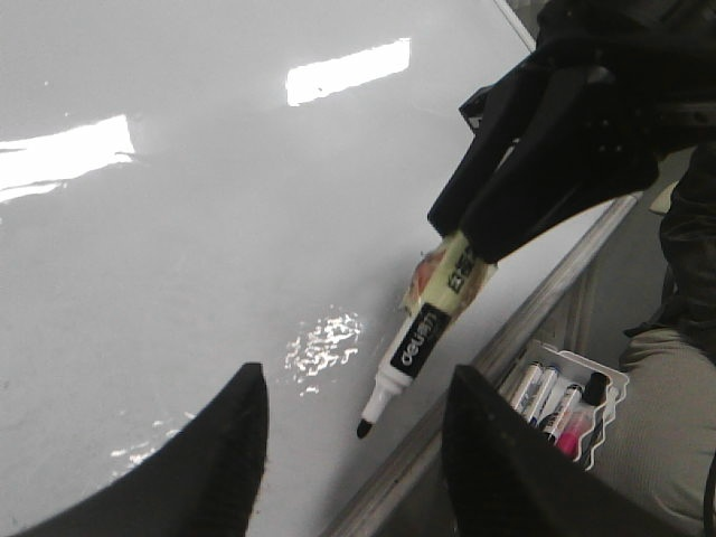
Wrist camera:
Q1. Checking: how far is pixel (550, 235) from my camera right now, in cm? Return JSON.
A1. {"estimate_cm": 47.0}

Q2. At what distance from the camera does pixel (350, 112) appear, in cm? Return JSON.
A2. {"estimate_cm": 37.9}

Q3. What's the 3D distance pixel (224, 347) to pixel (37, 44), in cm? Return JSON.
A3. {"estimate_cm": 16.5}

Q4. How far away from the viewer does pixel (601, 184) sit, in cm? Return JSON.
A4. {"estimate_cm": 20.2}

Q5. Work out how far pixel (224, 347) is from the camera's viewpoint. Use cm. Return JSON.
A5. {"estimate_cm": 25.3}

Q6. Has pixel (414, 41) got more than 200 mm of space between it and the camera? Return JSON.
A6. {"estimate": true}

